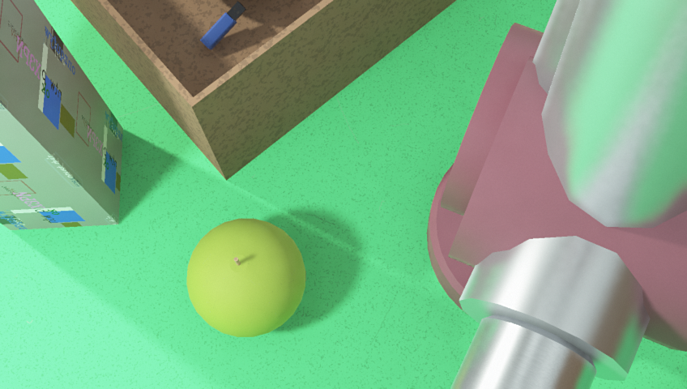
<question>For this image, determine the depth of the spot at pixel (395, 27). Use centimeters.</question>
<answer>It's about 57.6 cm away.</answer>
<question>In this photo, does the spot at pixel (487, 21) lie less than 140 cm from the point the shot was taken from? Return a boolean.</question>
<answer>true</answer>
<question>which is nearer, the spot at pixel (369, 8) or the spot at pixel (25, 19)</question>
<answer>Looks like the spot at pixel (25, 19).</answer>
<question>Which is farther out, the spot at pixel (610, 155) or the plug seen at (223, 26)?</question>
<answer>That's the plug seen at (223, 26).</answer>
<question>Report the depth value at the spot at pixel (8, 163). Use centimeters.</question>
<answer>Somewhere near 45.1 cm.</answer>
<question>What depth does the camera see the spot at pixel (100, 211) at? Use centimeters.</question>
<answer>I'd say 53.5 cm.</answer>
